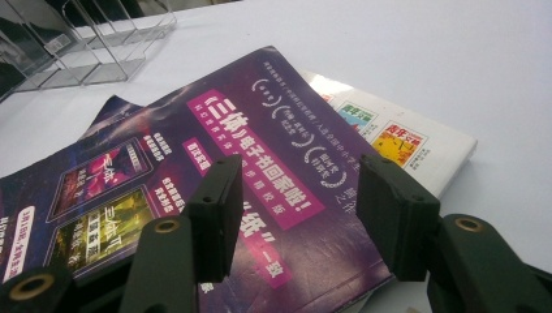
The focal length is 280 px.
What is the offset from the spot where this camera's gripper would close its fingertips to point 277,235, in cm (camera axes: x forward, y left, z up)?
(2.3, 0.8, -3.1)

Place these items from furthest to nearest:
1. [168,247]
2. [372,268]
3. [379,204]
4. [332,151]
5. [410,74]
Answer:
[410,74], [332,151], [372,268], [379,204], [168,247]

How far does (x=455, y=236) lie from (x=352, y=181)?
0.273ft

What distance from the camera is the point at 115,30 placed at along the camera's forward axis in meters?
0.449

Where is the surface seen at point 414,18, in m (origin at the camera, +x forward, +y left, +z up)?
(0.287, -0.142, 0.141)

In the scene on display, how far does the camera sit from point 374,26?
0.967ft

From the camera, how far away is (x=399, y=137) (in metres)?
0.169

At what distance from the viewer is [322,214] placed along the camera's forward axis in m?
0.138

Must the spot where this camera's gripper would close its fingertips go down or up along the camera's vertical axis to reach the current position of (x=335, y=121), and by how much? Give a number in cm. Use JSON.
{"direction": "up", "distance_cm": 2.8}

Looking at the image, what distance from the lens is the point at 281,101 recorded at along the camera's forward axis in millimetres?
194

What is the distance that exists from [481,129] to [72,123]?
38.0cm

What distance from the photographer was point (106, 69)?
0.372 metres

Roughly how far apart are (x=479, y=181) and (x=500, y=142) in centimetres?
3.5

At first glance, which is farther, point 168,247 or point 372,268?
point 372,268

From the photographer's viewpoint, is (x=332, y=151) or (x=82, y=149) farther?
(x=82, y=149)

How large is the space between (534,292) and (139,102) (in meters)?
0.330

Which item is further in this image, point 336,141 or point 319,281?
point 336,141

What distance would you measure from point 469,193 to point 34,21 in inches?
23.01

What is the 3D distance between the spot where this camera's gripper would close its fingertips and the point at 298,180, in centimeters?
4.1

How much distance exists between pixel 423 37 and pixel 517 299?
27.3 centimetres

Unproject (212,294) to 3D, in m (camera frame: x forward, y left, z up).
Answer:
(0.124, 0.028, -0.060)

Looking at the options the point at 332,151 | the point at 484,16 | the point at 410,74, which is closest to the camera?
the point at 332,151

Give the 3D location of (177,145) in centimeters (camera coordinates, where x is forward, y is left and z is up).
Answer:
(19.0, 6.6, 0.8)

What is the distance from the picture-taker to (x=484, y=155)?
170 mm

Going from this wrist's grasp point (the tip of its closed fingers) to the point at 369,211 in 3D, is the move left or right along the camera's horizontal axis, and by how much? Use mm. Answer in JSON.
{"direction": "right", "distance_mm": 21}

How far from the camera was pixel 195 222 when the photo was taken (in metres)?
0.073

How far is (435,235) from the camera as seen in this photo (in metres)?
0.069
